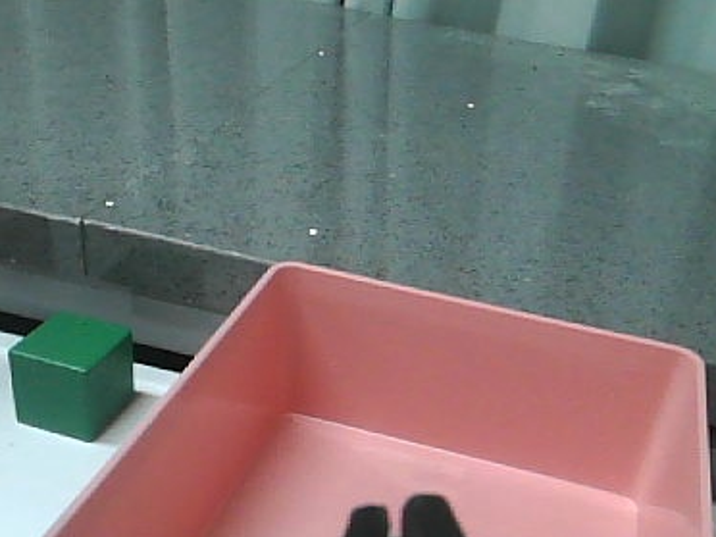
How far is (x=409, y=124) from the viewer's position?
75.8cm

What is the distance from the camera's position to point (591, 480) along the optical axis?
0.522 metres

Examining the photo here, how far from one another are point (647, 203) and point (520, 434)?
0.234 m

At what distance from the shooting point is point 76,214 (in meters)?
0.573

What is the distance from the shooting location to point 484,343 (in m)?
0.505

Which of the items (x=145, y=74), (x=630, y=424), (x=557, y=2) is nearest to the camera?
(x=630, y=424)

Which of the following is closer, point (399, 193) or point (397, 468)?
point (397, 468)

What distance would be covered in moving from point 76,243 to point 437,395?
0.234m

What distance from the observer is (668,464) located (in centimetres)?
47.1

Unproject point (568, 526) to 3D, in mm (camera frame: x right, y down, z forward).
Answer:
(113, 138, 495)

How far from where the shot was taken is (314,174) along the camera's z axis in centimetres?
65.6

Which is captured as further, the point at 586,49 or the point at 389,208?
the point at 586,49

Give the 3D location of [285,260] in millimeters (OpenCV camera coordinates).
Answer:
(-41, -4, 545)

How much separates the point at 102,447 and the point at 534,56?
608mm

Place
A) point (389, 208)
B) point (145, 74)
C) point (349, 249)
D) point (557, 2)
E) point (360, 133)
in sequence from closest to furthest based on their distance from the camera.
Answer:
point (349, 249) → point (389, 208) → point (360, 133) → point (145, 74) → point (557, 2)

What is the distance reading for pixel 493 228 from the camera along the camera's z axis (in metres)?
0.611

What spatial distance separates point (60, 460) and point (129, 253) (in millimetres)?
126

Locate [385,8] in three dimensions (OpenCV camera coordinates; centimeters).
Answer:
(3.0, -27.5, 101.9)

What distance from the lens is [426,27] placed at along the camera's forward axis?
3.258ft

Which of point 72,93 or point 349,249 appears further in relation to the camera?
point 72,93

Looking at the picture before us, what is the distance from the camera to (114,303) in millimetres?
590

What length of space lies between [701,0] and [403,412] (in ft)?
2.030

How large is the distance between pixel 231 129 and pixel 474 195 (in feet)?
0.624
